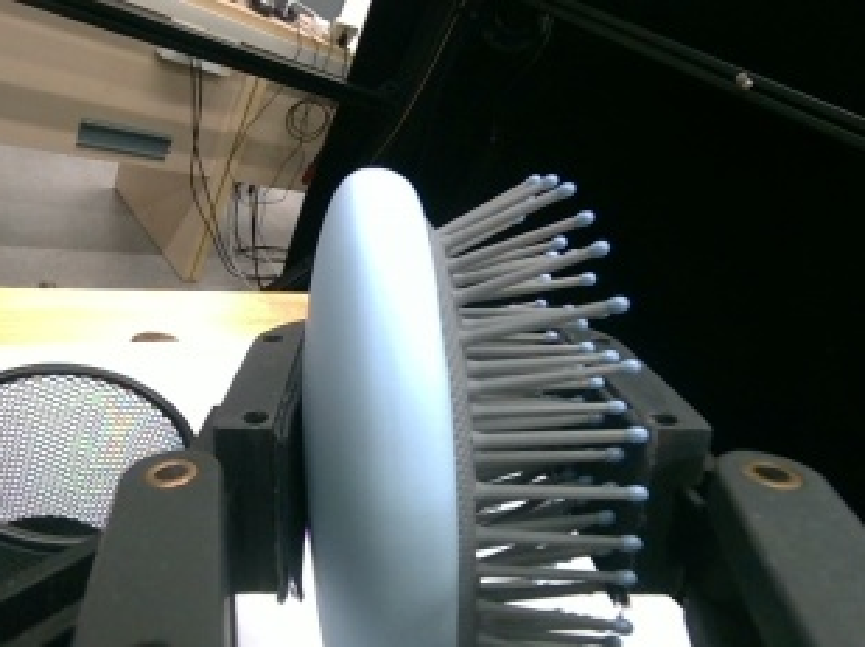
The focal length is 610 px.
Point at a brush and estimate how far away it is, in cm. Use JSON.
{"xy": [454, 516], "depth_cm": 6.9}
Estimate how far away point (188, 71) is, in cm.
137.1
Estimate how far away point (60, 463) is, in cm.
24.5
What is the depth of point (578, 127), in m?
1.274
